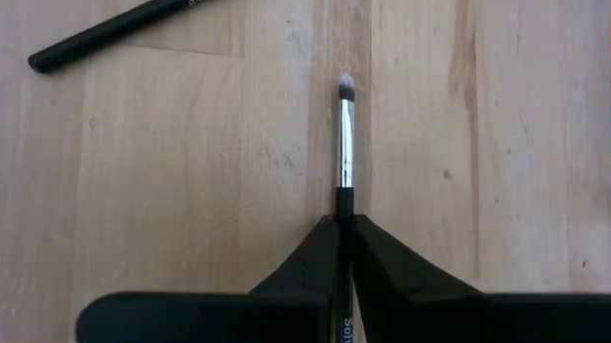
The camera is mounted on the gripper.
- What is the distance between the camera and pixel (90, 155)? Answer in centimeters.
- Somewhere near 9.3 cm.
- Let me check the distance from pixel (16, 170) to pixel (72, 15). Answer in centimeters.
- Around 4.7 cm, point to point.
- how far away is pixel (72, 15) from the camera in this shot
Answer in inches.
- Estimated at 3.6 in.
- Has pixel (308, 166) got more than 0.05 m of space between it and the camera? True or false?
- True
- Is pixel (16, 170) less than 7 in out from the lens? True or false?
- True
